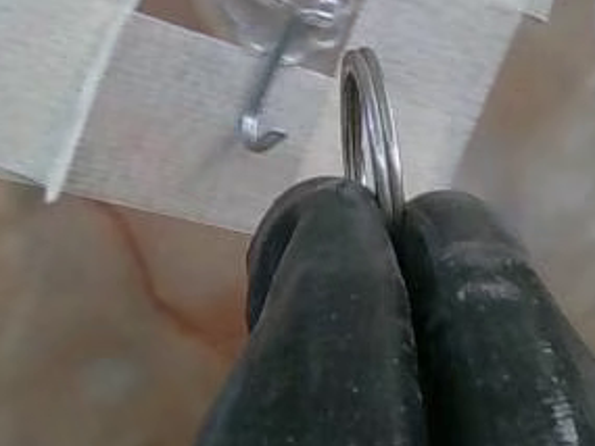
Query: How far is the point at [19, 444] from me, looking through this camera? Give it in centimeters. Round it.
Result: 17 cm
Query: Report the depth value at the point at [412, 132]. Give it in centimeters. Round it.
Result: 16 cm
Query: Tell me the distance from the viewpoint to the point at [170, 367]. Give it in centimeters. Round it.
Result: 17 cm
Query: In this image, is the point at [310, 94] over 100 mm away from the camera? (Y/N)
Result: Y
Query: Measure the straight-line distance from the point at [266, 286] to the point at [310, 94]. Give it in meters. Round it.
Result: 0.07 m
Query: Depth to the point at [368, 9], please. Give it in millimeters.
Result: 145 mm
